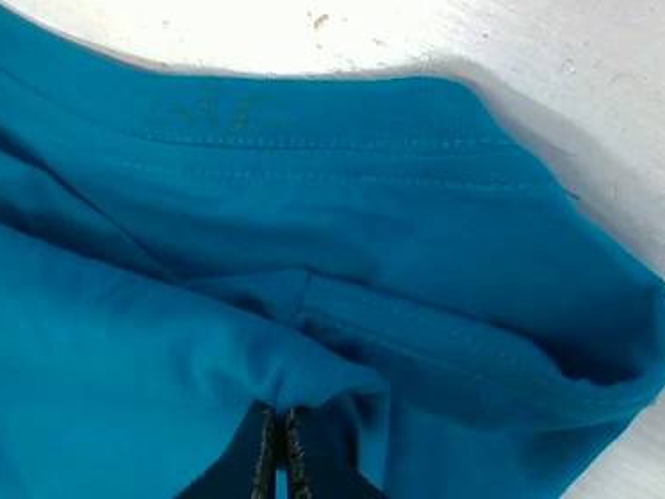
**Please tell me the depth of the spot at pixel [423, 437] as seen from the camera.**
About 15.7 cm.

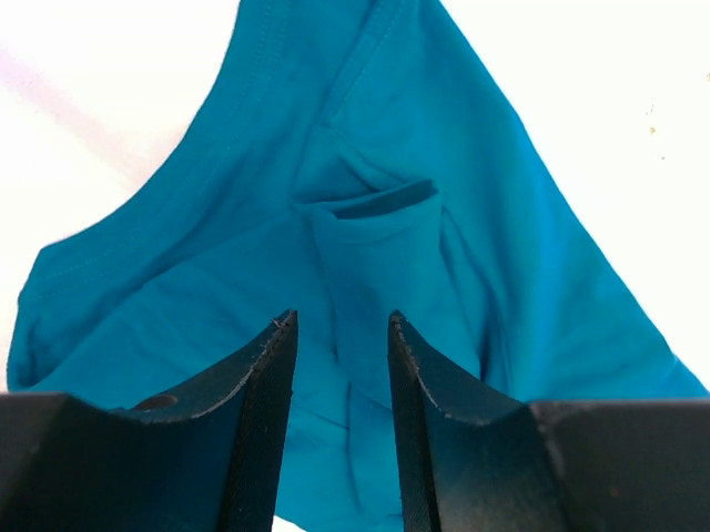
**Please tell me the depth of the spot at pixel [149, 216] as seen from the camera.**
About 19.2 cm.

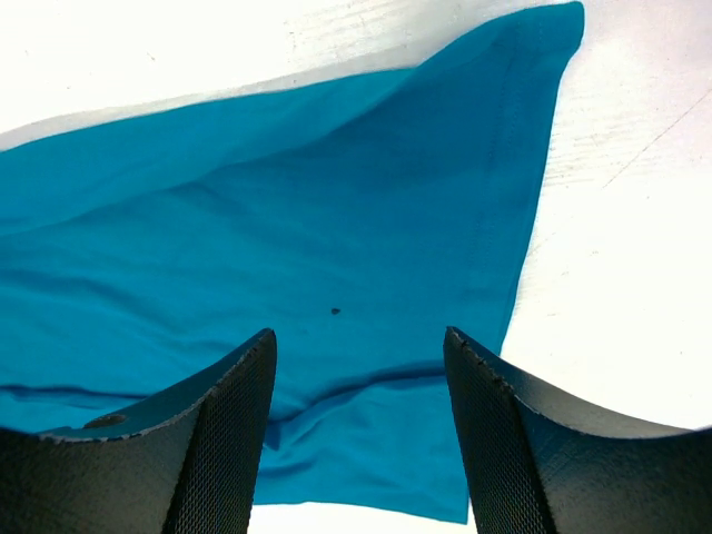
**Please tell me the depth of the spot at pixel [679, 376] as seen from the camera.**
About 22.7 cm.

